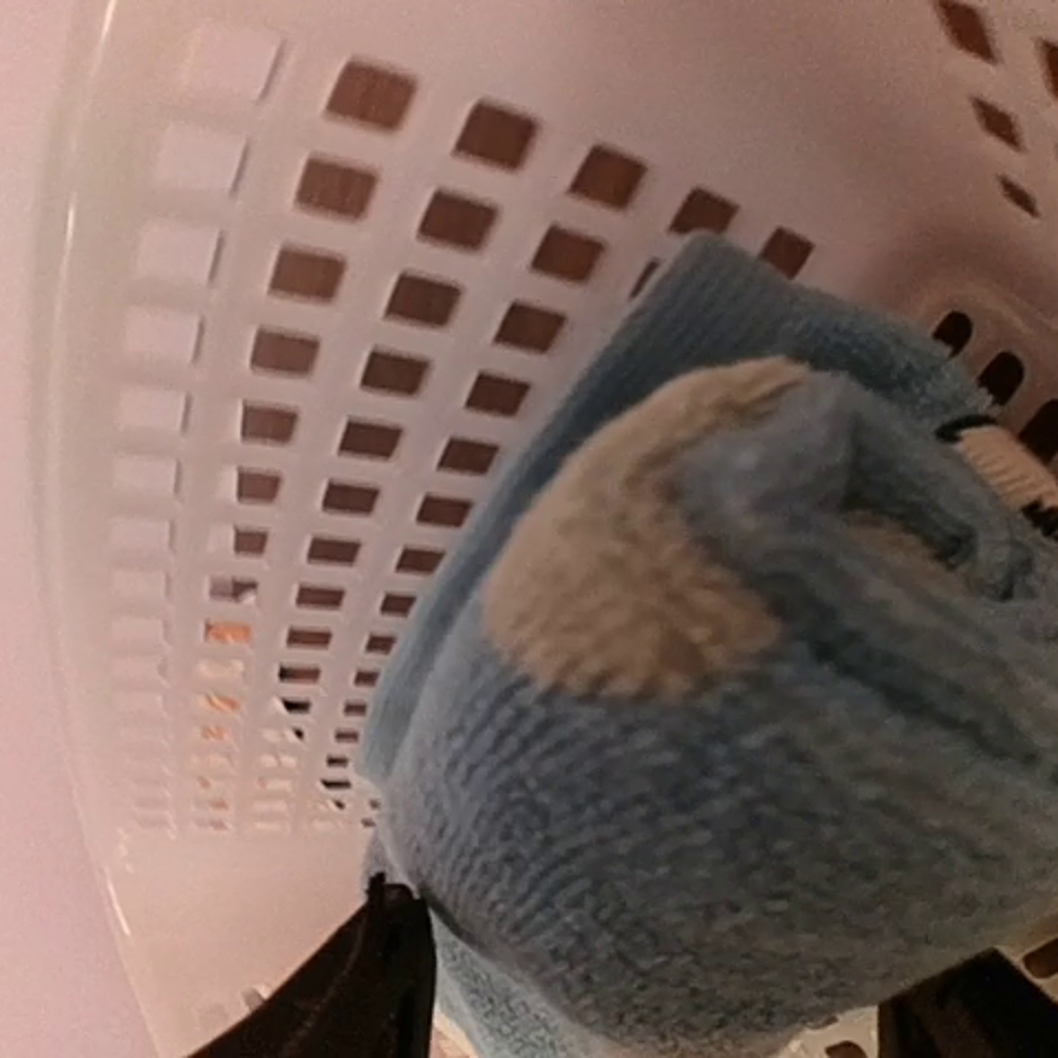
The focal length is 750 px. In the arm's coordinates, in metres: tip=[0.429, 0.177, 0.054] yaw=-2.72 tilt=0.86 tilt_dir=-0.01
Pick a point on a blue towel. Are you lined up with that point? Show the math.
Blue towel: pixel (776, 699)
Where the gripper would land if lowered vertically: (651, 924)
Error right in the picture ≈ 0.028 m
Error up in the picture ≈ 0.042 m
Picture right, in the arm's axes = (cos(yaw), sin(yaw)) = (cos(-2.72), sin(-2.72)) = (-0.912, -0.409)
Picture up, in the arm's axes = (-sin(yaw), cos(yaw)) = (0.409, -0.912)
Move = error right * picture right + error up * picture up = 0.028 * (-0.912, -0.409) + 0.042 * (0.409, -0.912) = (-0.008, -0.050) m
Goal = tip + move = (0.429, 0.177) + (-0.008, -0.050) = (0.421, 0.127) m
Length of the move = sqrt((-0.008)^2 + (-0.050)^2) = 0.051 m
Lined up (within 0.02 m)? 0.051 >= 0.02, so no
